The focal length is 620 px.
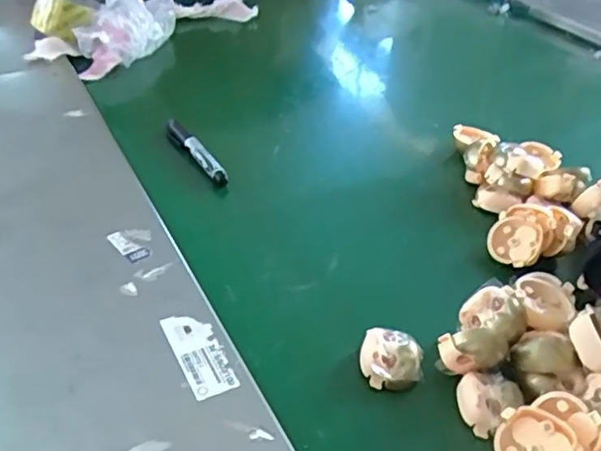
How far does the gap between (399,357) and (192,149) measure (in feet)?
1.099

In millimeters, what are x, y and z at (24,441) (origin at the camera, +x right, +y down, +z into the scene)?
(-170, 133, 375)

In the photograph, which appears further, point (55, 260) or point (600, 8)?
point (600, 8)

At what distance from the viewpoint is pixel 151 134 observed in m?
0.707

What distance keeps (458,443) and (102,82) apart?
2.119ft

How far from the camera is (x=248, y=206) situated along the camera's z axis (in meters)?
0.648

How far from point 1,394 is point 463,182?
0.490 meters

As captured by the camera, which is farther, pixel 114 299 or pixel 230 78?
pixel 230 78

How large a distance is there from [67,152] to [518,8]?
0.873 m

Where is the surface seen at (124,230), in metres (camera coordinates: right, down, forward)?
(-0.155, 0.004, 0.538)

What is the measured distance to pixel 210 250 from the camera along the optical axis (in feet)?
2.163

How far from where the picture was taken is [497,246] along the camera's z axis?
0.582 metres

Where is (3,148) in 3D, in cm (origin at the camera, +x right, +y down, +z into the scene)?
(-30.3, -7.8, 62.3)

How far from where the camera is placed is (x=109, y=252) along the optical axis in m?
0.515

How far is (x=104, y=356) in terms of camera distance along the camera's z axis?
43.7 centimetres

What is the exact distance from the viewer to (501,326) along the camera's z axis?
0.474 m

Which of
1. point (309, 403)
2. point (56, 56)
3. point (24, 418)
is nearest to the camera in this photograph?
point (24, 418)

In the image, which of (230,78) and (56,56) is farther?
(230,78)

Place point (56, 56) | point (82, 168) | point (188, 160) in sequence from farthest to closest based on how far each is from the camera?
point (56, 56)
point (188, 160)
point (82, 168)

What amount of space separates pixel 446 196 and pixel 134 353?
1.224ft

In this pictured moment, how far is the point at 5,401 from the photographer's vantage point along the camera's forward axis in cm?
40.3

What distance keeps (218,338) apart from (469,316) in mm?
197

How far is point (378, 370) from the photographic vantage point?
0.454 meters
